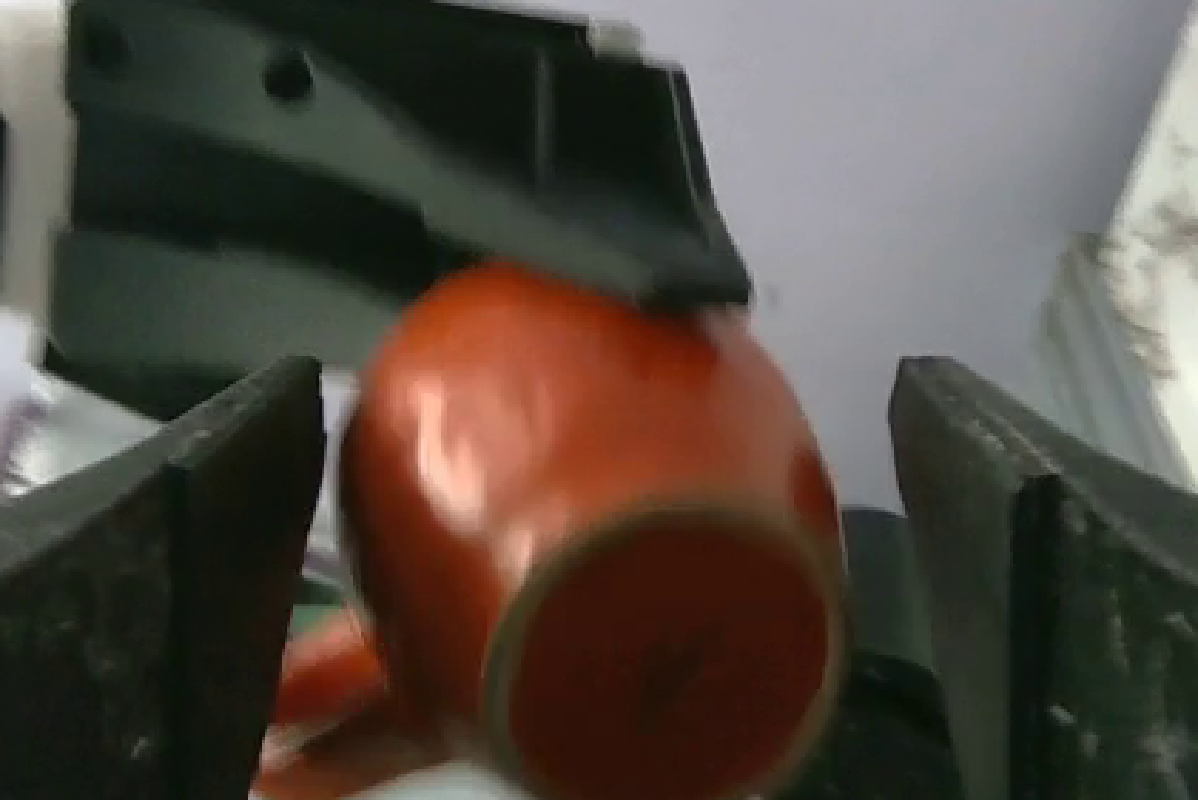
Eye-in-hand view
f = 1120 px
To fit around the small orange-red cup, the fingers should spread 6.0 centimetres.
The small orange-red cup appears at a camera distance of 11.2 centimetres.
